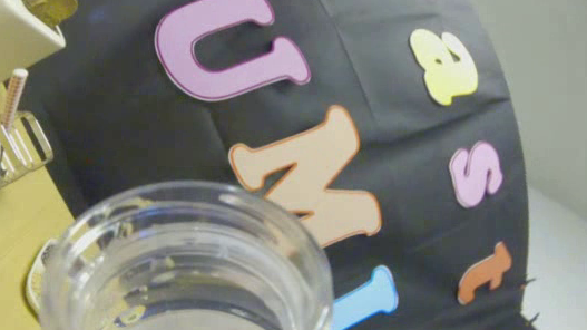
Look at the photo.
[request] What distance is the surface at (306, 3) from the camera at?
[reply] 87.0 cm
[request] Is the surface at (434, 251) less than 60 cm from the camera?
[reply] No
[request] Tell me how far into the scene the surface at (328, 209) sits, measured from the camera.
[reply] 87.6 cm
